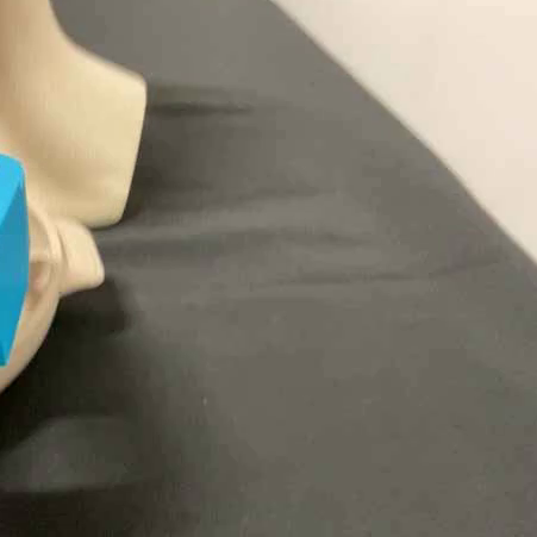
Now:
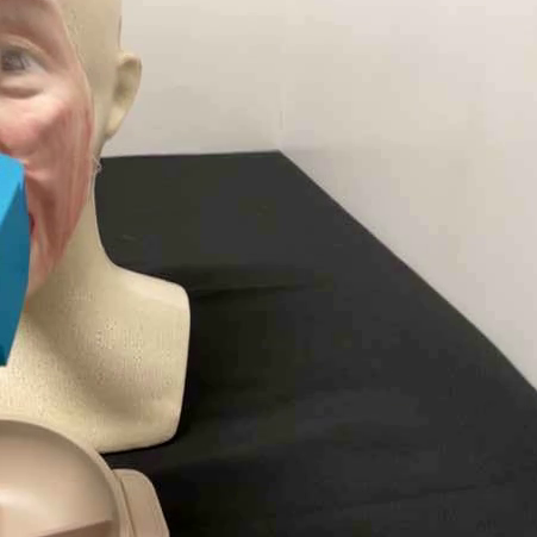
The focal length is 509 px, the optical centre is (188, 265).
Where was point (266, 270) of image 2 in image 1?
[232, 94]
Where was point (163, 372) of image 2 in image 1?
[112, 153]
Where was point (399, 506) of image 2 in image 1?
[328, 284]
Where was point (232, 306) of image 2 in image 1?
[193, 121]
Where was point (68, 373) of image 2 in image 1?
[10, 140]
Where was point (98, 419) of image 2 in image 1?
[41, 192]
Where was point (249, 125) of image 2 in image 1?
out of view
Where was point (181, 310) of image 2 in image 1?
[136, 96]
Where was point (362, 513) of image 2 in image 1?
[292, 288]
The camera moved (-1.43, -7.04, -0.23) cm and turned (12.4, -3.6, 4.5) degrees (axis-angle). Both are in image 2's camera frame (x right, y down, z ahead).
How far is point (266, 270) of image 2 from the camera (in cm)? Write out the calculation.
Match in image 1: (232, 94)
Lens distortion: small
With the camera's turn undone = (232, 94) rotated by (-12.4, 3.6, -4.5) degrees = (253, 205)
Shift in y = 205 − 270 = -65 px
Pixels from centre = 205 − 265 = -60 px
Depth = (focal length × move down − pixels from centre × move ahead) / shift = (509 × (-7.04) − (-60) × (-0.23)) / (-65) = (-3583.36 − 13.8) / (-65) = -3597.16 / (-65) = 55.3 cm
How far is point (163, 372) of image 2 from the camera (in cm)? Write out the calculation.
Match in image 1: (112, 153)
Lens distortion: small
With the camera's turn undone = (112, 153) rotated by (-12.4, 3.6, -4.5) degrees = (142, 270)
Shift in y = 270 − 372 = -102 px
Pixels from centre = 270 − 265 = 5 px
Depth = (focal length × move down − pixels from centre × move ahead) / shift = (509 × (-7.04) − 5 × (-0.23)) / (-102) = (-3583.36 − (-1.15)) / (-102) = -3582.21 / (-102) = 35.1 cm
